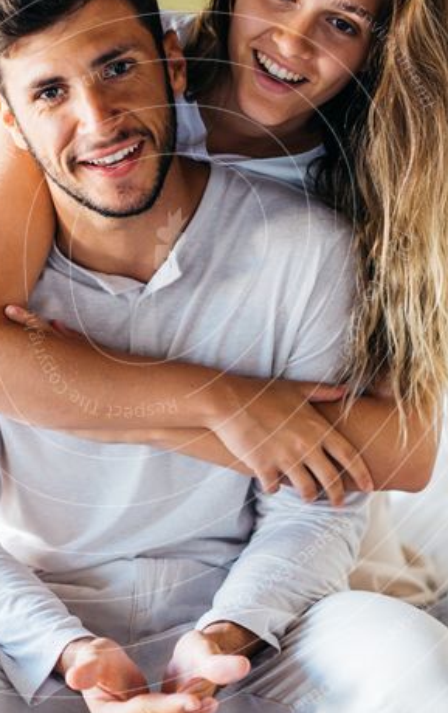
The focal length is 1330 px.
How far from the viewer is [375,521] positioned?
105cm

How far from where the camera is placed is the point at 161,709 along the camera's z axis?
74cm

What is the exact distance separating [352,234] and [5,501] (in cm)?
28

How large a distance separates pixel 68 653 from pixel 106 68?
333 millimetres

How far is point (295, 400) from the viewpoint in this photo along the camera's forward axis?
2.67 feet

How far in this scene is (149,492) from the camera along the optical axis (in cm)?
85

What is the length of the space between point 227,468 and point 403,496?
48cm

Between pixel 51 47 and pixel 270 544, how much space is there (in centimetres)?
33

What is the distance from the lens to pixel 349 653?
2.51ft

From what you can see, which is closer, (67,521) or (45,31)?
(45,31)

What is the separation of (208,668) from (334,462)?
0.49 feet

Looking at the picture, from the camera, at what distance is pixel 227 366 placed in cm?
83

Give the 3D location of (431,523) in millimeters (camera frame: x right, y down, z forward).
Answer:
(185, 149, 1205)

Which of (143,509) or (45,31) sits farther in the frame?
(143,509)

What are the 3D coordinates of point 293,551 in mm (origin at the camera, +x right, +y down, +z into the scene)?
(42, 119, 820)

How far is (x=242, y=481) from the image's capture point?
2.79 ft

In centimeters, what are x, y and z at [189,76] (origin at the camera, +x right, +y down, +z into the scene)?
(-2, -16, 78)

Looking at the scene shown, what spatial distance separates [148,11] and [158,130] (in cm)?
7

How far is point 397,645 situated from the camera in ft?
2.46

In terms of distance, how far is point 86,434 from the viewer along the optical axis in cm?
81
